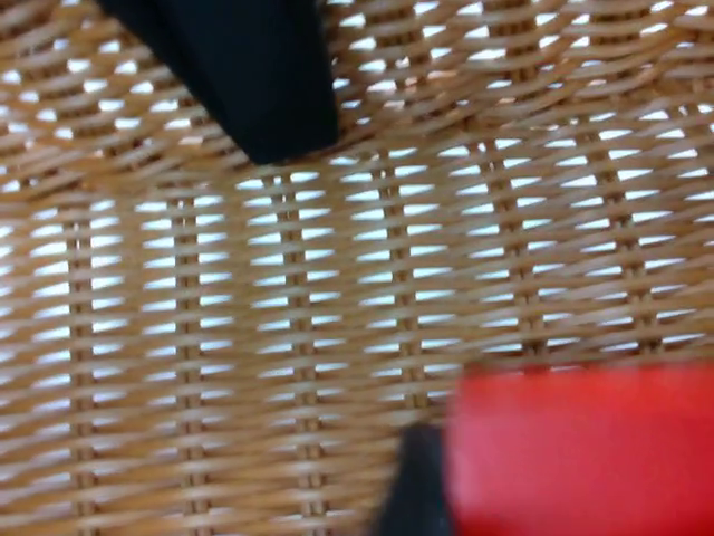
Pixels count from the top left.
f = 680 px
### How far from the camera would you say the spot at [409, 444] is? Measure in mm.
It's about 103mm away.

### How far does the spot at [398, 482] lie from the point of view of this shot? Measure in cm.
It's about 8.9cm away.

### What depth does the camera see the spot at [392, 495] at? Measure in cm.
Roughly 8.5cm from the viewpoint.

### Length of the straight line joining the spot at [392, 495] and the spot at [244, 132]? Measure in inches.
roughly 3.4in

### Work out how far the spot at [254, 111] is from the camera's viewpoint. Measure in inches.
The depth is 5.5in.

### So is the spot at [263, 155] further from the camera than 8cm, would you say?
yes

